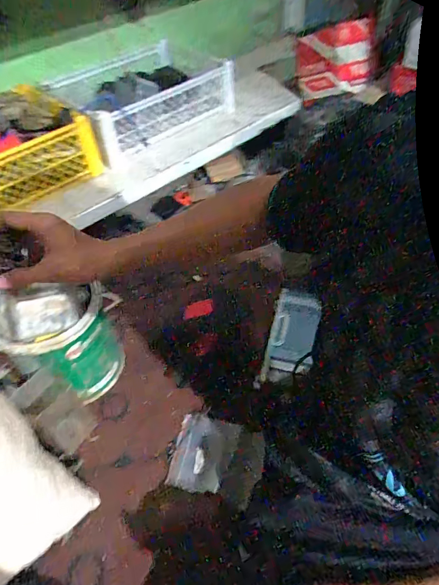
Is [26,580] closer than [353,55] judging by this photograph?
Yes

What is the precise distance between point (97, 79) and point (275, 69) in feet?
2.010

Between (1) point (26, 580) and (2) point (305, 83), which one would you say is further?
(2) point (305, 83)

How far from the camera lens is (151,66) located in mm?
1144

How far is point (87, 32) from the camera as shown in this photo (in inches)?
39.41

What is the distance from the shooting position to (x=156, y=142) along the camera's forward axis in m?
1.024

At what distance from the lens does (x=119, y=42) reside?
112.6 cm

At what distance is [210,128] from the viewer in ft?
3.699

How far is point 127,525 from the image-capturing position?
571 millimetres

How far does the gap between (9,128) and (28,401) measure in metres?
0.618

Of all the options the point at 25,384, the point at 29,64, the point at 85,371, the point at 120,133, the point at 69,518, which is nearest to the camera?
the point at 69,518

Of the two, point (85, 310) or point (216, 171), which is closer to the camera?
point (85, 310)

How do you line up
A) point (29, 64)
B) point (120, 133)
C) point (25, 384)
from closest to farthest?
point (25, 384) < point (120, 133) < point (29, 64)

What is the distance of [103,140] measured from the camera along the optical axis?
91.1 cm

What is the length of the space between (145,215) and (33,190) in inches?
12.03

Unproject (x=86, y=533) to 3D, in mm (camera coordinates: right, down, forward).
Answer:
(-194, 351, 562)

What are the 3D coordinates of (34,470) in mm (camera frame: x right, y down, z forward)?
(-247, 237, 513)

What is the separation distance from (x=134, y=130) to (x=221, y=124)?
30.6 centimetres

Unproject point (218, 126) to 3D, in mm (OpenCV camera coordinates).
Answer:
(-4, -492, 1144)

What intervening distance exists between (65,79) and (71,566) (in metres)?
1.065

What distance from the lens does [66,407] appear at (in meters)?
0.679

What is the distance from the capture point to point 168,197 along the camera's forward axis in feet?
3.538

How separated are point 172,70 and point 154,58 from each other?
11.4cm
